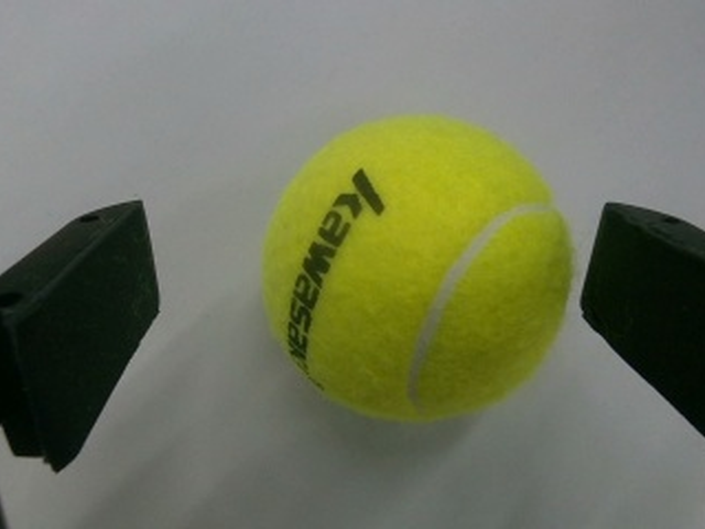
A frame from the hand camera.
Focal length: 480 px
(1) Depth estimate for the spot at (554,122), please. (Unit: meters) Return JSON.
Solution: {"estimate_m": 0.167}
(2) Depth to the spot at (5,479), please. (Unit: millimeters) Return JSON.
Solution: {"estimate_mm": 110}
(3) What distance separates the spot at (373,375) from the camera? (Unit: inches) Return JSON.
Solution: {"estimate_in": 3.3}
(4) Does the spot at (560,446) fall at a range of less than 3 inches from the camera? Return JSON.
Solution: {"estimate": false}
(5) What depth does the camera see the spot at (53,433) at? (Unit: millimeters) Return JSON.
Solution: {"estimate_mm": 63}
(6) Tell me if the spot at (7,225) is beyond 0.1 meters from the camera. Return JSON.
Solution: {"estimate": true}
